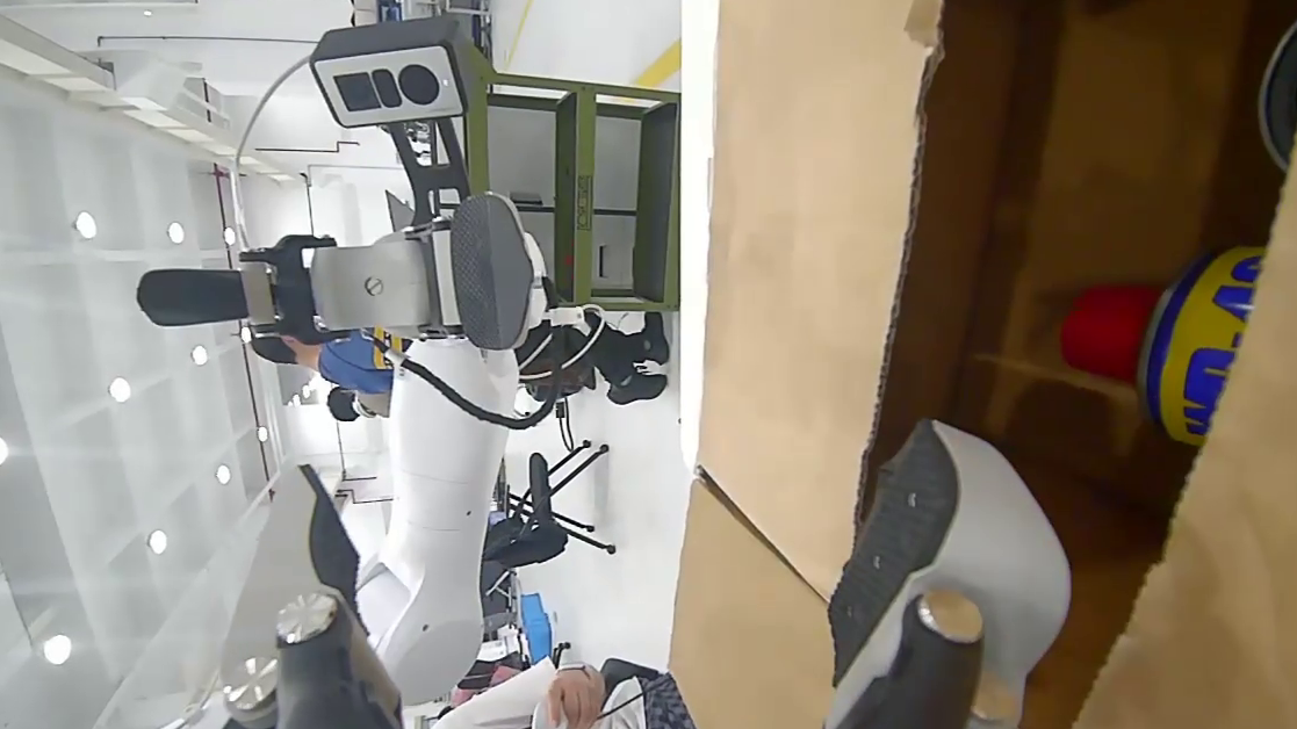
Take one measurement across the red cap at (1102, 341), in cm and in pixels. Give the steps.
True size ≈ 3.0 cm
Edges: (1092, 373), (1120, 285)
Size in the image = sqrt((1120 - 1092)^2 + (373 - 285)^2) = 92 px
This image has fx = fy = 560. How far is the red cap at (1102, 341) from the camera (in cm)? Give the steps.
Distance = focal length * true size / size in the image = 560 * 3.0 / 92 = 18.3 cm
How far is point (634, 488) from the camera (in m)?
2.82
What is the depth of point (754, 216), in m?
0.20
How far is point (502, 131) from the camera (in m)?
1.68
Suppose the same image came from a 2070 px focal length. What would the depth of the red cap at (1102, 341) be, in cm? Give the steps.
Distance = focal length * true size / size in the image = 2070 * 3.0 / 92 = 67.5 cm
